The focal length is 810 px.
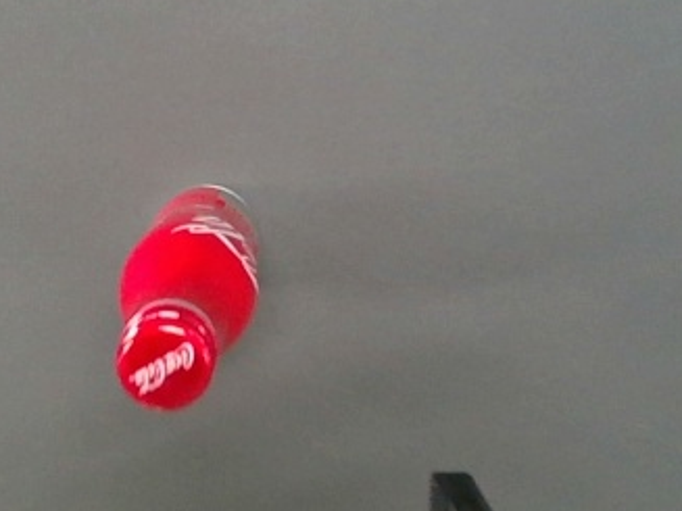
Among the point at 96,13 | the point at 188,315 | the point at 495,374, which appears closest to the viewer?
the point at 188,315

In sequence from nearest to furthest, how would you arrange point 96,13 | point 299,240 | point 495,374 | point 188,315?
point 188,315, point 96,13, point 299,240, point 495,374

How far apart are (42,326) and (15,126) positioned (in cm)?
10.3

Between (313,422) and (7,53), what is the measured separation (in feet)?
0.798

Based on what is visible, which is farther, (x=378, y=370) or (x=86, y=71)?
(x=378, y=370)

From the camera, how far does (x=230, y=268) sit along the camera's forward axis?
28.1 centimetres

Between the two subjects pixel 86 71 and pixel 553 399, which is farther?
pixel 553 399

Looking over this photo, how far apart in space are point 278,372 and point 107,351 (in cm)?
8.9

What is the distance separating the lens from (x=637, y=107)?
412 millimetres

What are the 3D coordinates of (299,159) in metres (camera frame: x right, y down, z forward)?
(-0.021, -0.048, 0.397)

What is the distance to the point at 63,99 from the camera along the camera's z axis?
0.376 m

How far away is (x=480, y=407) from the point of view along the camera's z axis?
43.7 cm

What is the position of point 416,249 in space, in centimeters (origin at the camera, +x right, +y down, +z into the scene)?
(3.7, -0.4, 41.4)

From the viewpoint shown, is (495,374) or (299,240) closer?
(299,240)

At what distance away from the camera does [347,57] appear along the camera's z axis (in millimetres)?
389

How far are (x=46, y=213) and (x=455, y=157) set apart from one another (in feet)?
0.674

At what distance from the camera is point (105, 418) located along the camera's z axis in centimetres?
41.4

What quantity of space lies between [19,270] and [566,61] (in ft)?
0.952

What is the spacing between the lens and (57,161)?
0.382 metres

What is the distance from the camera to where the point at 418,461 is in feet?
1.441

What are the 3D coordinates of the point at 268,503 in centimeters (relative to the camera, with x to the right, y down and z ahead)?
(-4.0, 13.2, 43.5)

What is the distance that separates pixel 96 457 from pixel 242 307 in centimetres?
18.7

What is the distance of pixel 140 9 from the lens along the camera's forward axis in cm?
37.2
